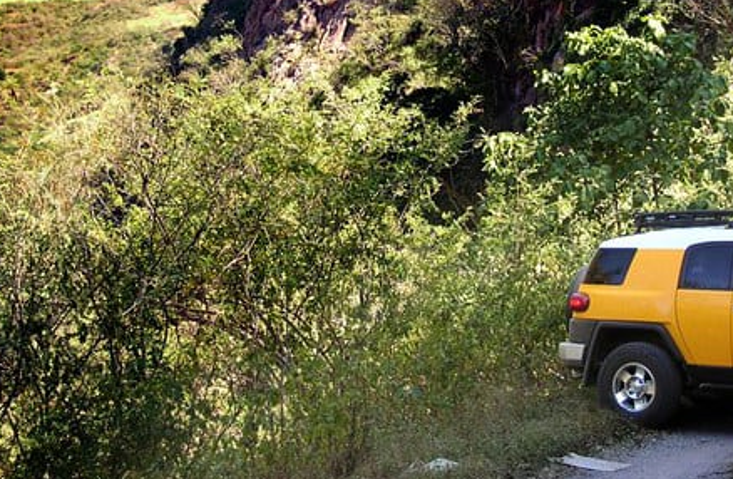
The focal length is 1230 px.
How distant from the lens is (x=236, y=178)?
505 inches

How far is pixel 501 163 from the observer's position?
16753mm

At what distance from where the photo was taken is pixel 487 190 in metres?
16.7

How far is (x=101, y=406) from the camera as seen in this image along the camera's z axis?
842 centimetres

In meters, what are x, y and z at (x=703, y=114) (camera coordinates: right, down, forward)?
(4.26, -1.58, 15.33)

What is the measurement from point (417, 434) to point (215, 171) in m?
4.35

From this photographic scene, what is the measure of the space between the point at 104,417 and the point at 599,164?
888 centimetres

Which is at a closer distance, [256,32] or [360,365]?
[360,365]

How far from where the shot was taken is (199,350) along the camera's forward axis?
39.1ft

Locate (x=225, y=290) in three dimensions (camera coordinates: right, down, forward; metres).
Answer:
(-1.43, 0.52, 12.68)

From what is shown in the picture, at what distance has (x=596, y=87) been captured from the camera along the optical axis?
1590cm

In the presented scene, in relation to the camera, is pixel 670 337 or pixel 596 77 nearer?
pixel 670 337

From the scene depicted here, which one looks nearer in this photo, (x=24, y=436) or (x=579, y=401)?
(x=24, y=436)

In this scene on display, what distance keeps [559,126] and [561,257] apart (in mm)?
2332

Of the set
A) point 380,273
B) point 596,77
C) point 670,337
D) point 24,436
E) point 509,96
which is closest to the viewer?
point 24,436

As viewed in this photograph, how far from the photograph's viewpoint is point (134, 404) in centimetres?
849

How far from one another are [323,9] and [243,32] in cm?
813

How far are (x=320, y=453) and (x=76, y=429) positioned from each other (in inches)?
73.0

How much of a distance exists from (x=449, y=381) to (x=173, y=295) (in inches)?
125

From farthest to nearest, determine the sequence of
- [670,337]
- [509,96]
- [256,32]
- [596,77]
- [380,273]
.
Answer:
[256,32] → [509,96] → [596,77] → [380,273] → [670,337]

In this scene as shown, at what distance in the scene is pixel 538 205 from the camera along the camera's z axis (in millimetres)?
15367

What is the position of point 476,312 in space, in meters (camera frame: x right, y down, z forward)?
(1.18, 0.78, 13.25)

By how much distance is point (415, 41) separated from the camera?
44393 millimetres
